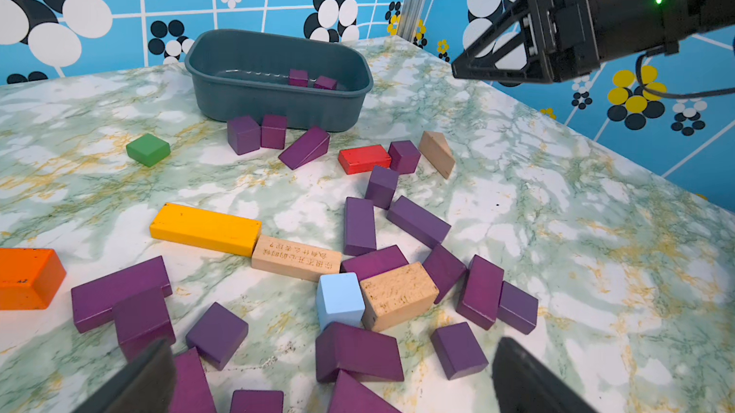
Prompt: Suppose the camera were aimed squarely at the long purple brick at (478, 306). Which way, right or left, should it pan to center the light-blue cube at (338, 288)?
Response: left

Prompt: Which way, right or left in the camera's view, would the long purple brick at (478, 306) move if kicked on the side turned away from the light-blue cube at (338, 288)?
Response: left

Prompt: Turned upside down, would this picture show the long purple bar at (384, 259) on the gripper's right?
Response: no

